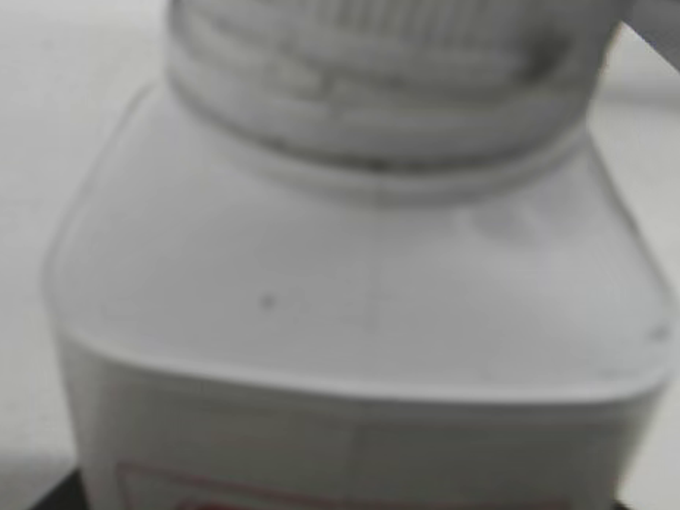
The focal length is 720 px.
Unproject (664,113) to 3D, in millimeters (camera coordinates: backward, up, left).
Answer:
(-338, 65, -148)

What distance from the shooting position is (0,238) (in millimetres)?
199

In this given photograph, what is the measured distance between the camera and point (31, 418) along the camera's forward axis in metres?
0.157

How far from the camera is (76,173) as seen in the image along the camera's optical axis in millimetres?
227

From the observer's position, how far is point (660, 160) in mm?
302

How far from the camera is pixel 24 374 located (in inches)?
6.53

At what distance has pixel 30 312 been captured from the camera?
7.09 inches

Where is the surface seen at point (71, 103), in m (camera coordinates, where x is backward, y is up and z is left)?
(-0.259, 0.056, 0.098)

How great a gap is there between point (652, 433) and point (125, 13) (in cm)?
27.0

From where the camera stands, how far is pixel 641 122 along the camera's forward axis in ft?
1.074

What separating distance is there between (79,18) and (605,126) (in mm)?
235

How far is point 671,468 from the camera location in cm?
18.0

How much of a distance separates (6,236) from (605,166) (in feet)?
0.665

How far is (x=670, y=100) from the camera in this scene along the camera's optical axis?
0.351 m

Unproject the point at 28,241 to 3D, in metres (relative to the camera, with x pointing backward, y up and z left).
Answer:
(-0.200, 0.004, 0.088)
